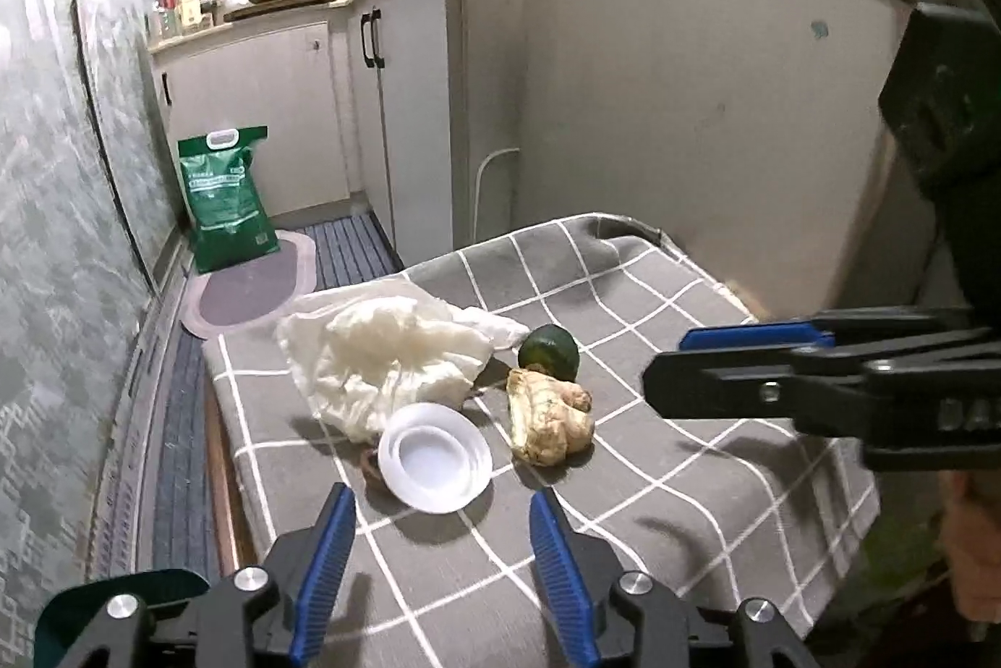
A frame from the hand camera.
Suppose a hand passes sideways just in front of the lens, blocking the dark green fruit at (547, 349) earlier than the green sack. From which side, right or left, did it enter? right
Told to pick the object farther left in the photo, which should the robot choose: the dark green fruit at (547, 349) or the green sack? the green sack
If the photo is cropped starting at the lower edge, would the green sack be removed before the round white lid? no
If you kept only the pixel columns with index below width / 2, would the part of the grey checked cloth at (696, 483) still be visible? no
